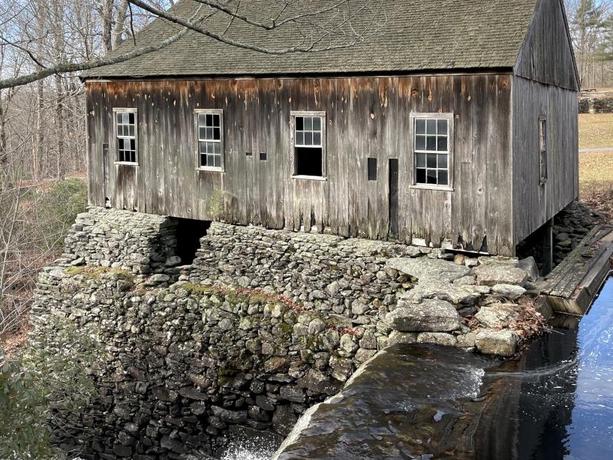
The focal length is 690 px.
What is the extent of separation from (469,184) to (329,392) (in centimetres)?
444

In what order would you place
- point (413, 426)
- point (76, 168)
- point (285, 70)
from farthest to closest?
point (76, 168), point (285, 70), point (413, 426)

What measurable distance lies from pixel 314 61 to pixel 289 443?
349 inches

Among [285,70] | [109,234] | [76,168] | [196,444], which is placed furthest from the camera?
[76,168]

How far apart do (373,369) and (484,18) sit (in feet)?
24.5

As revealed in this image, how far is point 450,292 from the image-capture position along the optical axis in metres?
11.0

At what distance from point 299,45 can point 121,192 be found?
6159 mm

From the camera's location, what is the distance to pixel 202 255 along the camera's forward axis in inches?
622

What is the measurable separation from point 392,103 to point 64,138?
1912cm

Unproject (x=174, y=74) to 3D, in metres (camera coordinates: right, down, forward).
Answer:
(-3.00, -3.53, 15.69)

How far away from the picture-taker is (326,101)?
13.8m

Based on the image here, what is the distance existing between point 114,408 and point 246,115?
21.8 feet

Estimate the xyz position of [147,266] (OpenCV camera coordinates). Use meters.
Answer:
(-3.80, 0.88, 16.44)

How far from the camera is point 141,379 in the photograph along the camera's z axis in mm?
13979

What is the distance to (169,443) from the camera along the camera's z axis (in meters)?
12.1

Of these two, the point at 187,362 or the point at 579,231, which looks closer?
the point at 187,362

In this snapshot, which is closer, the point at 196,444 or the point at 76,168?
the point at 196,444

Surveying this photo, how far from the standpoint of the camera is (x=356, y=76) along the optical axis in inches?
526

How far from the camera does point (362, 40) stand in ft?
44.5

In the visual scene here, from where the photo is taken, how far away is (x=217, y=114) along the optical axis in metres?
15.5

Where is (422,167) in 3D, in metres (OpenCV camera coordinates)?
(2.18, -1.16, 12.89)

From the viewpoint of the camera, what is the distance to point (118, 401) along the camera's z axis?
536 inches

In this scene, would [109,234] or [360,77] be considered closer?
[360,77]
